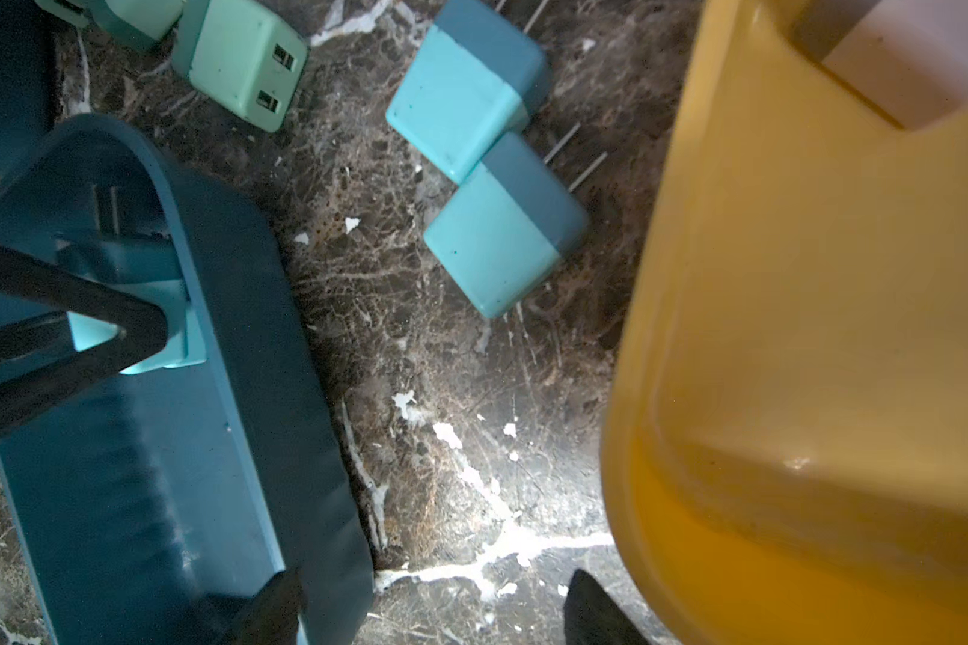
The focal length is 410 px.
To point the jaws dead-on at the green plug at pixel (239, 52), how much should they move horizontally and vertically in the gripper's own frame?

8.0 cm left and 11.6 cm up

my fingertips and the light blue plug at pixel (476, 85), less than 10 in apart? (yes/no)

Yes

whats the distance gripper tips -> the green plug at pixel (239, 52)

19.8 cm

